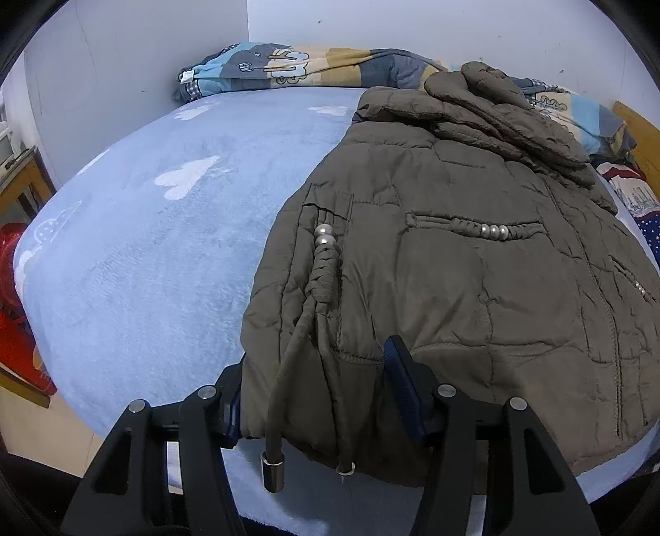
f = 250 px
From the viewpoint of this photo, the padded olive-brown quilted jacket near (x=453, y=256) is 0.136 meters away.
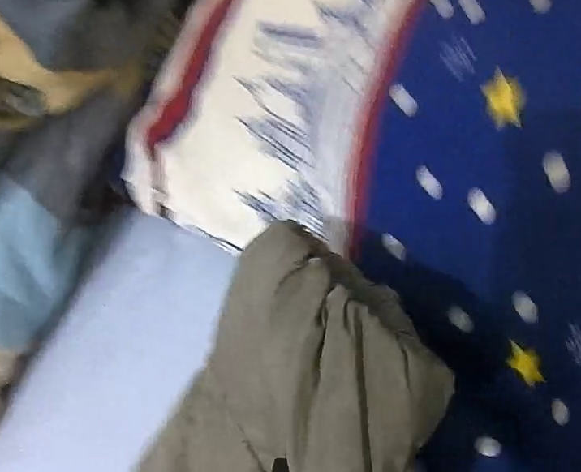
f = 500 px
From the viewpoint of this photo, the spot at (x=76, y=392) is 0.321 meters away.
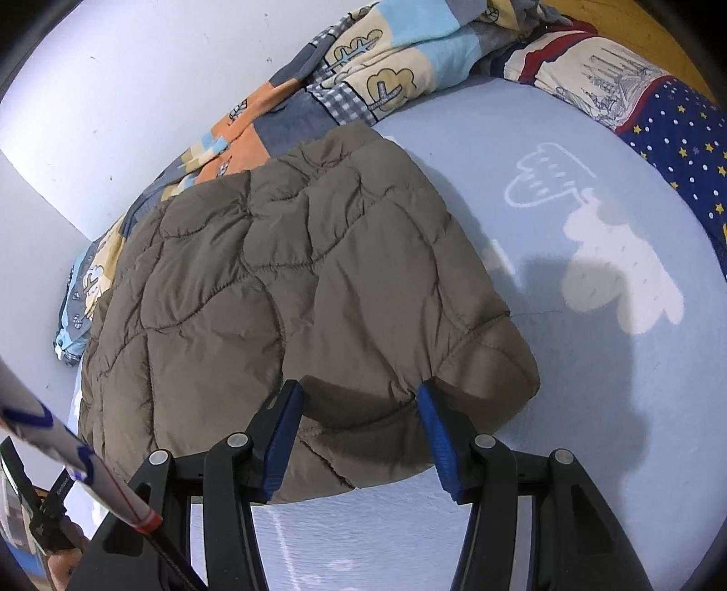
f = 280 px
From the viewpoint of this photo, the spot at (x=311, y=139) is 0.364 meters away.
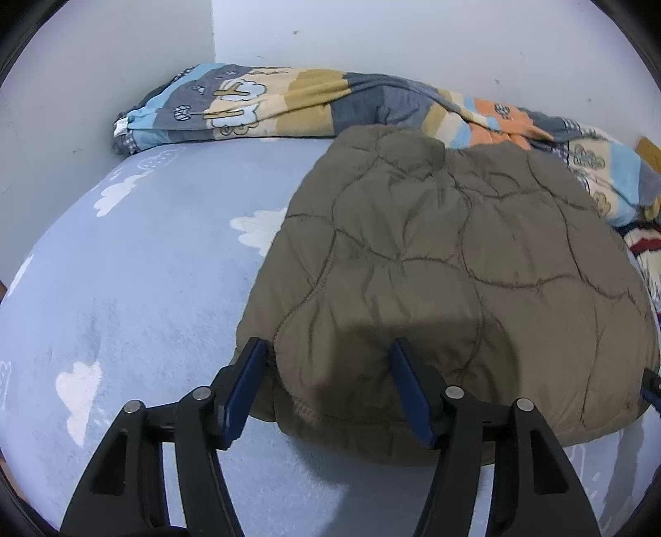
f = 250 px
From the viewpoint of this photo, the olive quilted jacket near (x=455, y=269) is 0.140 meters away.
